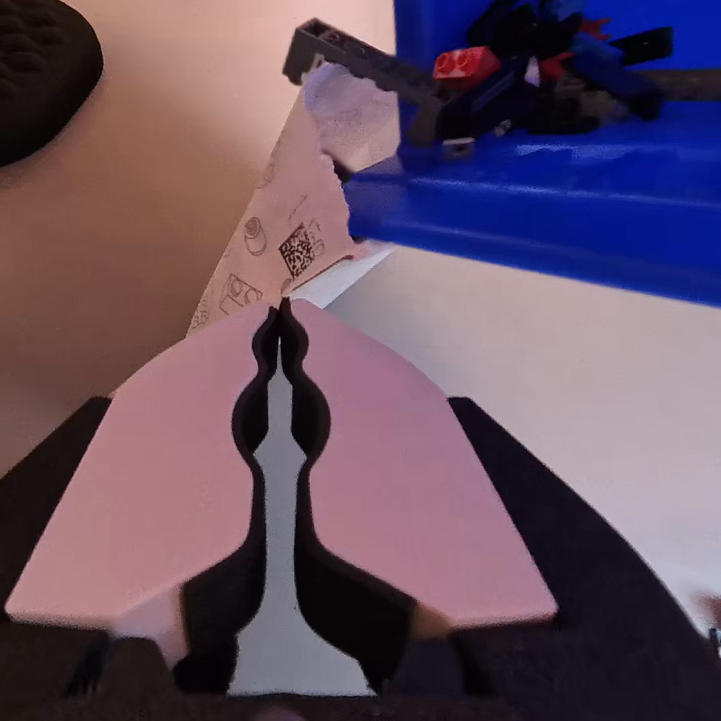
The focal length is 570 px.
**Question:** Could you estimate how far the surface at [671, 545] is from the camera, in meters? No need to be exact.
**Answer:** Approximately 0.21 m.

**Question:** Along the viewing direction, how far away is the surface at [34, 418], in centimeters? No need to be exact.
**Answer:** Approximately 18 cm.

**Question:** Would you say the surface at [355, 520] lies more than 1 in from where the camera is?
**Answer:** Yes.

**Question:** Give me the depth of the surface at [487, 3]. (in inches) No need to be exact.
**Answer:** Approximately 6 in.

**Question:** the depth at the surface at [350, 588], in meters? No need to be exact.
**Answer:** Approximately 0.07 m.

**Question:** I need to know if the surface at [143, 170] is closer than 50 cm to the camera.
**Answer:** Yes.

